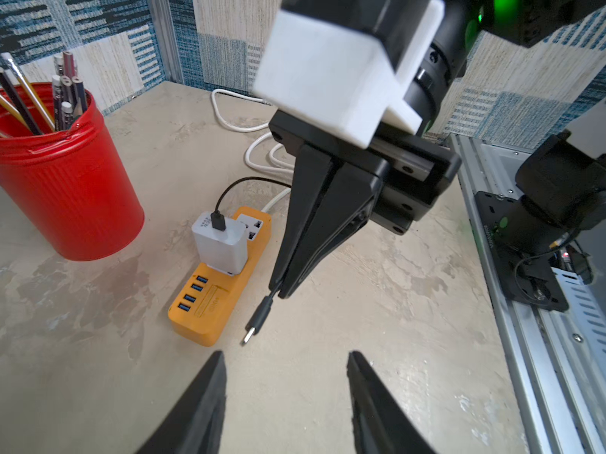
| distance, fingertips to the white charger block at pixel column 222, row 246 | 169mm |
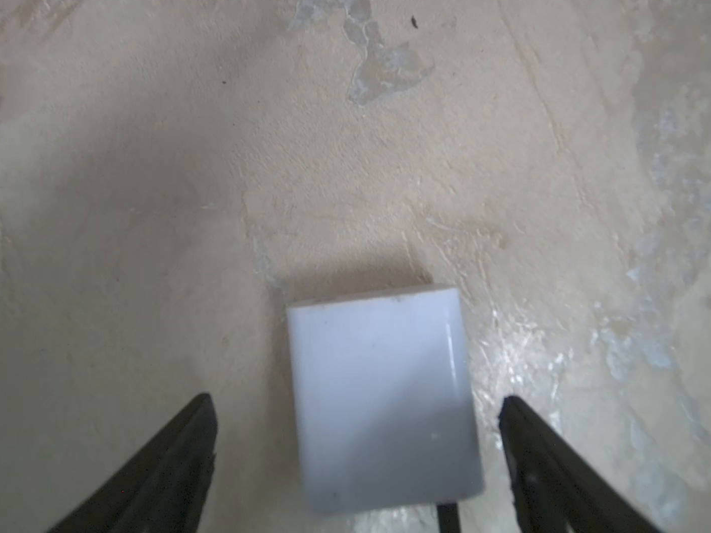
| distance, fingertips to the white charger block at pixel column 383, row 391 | 10mm |
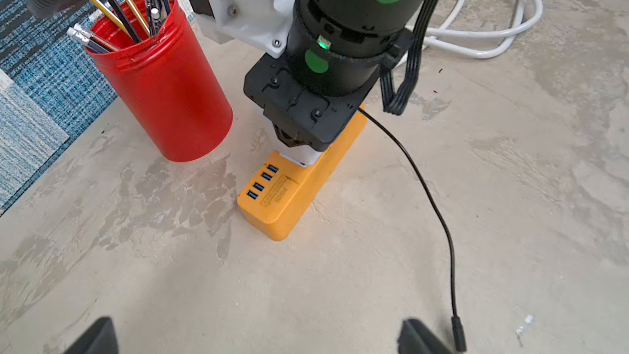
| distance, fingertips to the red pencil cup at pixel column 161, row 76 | 288mm |
